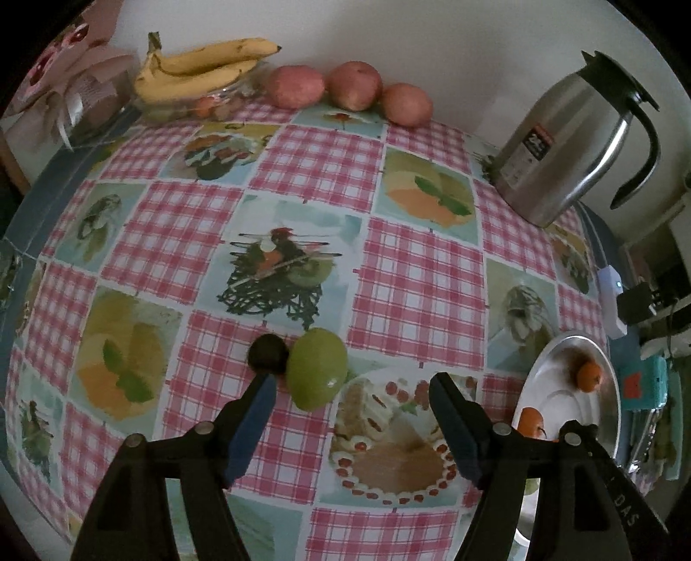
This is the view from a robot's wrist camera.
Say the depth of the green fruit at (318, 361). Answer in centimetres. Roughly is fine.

Its depth is about 16 cm.

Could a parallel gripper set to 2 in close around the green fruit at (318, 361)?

Yes

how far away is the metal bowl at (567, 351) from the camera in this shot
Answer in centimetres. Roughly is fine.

Maybe 21 cm.

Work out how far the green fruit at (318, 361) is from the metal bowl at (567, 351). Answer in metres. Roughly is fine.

Roughly 0.26 m in a straight line.

